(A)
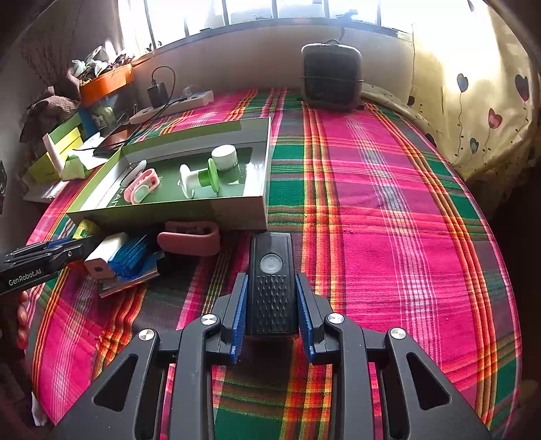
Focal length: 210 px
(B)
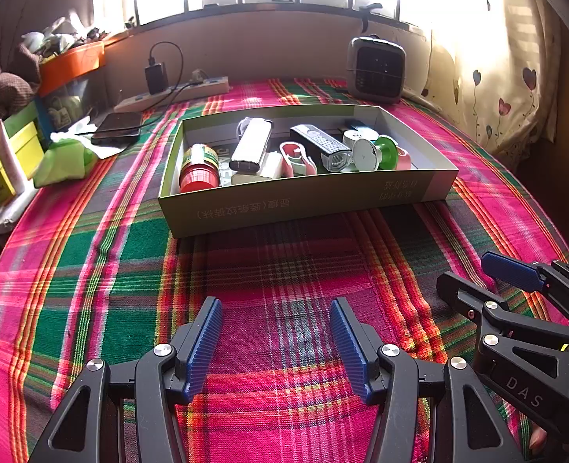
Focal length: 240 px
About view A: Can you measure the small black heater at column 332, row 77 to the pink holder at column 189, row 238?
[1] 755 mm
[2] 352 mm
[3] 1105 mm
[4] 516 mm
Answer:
[2]
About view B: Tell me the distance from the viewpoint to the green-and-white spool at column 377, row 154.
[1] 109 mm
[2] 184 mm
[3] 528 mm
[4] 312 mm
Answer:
[2]
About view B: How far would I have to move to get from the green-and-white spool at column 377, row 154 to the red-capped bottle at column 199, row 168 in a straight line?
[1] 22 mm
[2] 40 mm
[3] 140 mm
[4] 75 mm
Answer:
[3]
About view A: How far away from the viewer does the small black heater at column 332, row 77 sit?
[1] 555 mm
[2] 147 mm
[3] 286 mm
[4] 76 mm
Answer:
[3]
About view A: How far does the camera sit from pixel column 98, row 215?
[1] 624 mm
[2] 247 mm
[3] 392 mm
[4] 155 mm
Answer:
[4]
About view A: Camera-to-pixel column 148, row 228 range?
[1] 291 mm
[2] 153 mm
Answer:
[2]
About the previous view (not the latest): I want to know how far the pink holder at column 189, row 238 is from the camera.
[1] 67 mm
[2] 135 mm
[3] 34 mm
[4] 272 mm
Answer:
[2]
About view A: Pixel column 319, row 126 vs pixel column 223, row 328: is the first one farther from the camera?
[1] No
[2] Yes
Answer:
[2]
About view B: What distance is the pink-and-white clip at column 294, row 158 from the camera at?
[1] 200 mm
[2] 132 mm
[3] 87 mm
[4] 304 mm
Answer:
[1]
